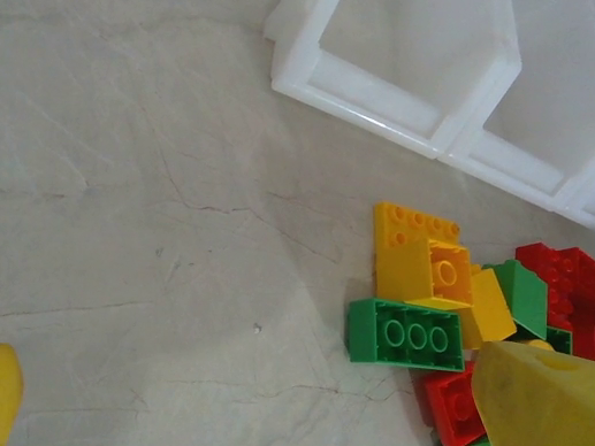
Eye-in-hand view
(1) If the green cube at (559, 338) were pushed straight toward the green brick at (395, 333), which way would it move from the camera's view, right or left?
Solution: left
(2) With the camera turning rightward, would whatever is at the centre of the current view leave the shot earlier or later than the hollow yellow-orange brick at (487, 321)?
Solution: earlier
(3) Relative to the green brick at (395, 333), does the gripper go toward or away from it when sliding slightly right in the camera's view?
Solution: toward
(4) If I slice the image with a vertical cut through the gripper, which piece, left or right, would not contain the green cube at (559, 338)?
Solution: left
